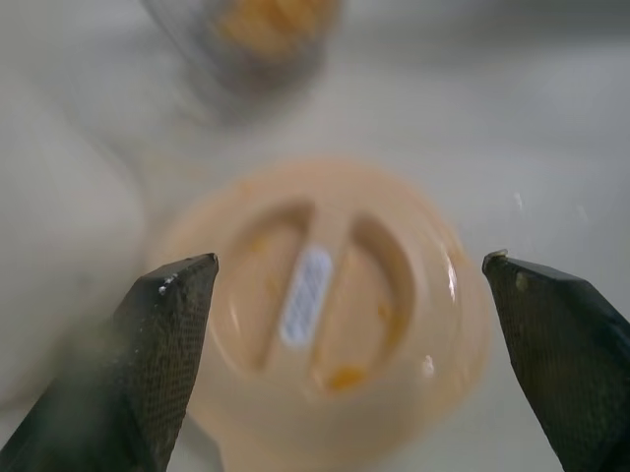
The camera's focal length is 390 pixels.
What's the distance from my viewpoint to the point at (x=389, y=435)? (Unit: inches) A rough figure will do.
5 inches.
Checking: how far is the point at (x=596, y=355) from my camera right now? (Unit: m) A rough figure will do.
0.06 meters.
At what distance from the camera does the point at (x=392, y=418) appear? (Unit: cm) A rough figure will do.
13 centimeters.
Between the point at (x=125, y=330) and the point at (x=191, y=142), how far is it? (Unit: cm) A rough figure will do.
17 centimeters.
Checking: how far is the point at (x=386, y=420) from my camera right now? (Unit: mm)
133 millimeters.
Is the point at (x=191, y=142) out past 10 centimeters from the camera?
Yep.
